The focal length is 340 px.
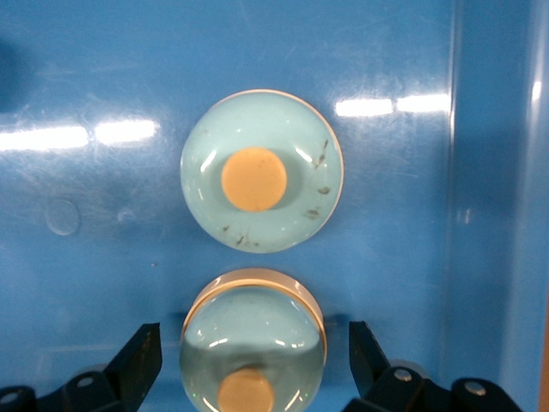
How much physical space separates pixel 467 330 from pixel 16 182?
0.680ft

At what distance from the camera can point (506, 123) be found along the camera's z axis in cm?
11.6

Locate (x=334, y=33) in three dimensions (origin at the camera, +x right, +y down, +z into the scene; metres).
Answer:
(0.024, -0.070, 0.135)

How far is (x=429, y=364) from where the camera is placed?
0.508 ft

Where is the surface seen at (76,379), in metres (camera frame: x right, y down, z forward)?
(-0.062, 0.054, 0.104)

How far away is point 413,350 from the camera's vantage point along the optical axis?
154 millimetres

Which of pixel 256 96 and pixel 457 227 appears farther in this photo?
pixel 457 227

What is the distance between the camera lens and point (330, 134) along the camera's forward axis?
0.391 feet

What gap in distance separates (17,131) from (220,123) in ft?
0.331

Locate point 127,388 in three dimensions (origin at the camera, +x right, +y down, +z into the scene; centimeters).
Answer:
(-5.2, 6.4, 11.7)

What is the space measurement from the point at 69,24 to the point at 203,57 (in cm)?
5.7

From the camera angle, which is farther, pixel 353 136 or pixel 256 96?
pixel 353 136

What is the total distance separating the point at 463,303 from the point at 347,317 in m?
0.050

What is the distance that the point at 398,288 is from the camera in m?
0.150

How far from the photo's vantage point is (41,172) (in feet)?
0.487

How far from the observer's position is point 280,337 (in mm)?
122

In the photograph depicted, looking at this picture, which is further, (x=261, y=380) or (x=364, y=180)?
(x=364, y=180)

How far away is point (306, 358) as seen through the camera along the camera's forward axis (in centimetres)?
12.5

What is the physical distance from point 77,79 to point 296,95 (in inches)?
3.69

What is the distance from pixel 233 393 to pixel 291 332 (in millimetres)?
28

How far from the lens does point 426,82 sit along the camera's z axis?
13.6cm
